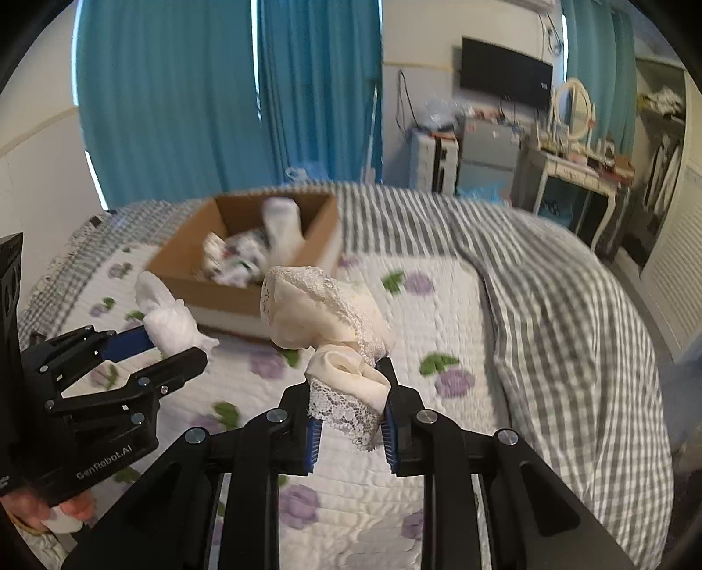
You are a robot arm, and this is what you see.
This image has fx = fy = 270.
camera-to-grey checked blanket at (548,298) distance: 29.1 cm
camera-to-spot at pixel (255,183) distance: 163.6 cm
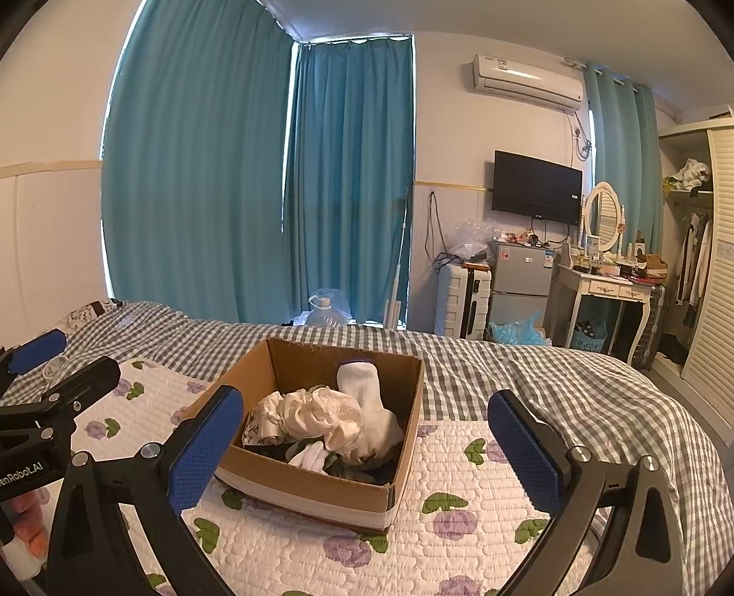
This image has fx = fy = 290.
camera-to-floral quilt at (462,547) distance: 19.4 cm
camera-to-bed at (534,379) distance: 43.8 cm
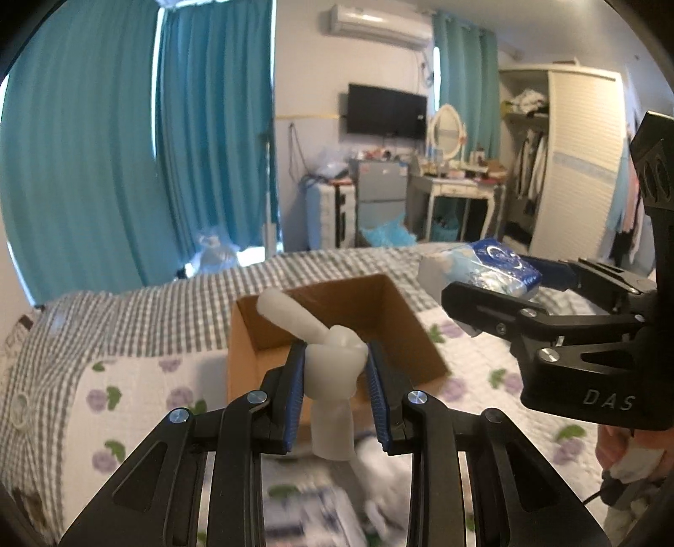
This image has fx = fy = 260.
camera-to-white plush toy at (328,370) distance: 10.0 cm
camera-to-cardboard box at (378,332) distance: 37.6 cm
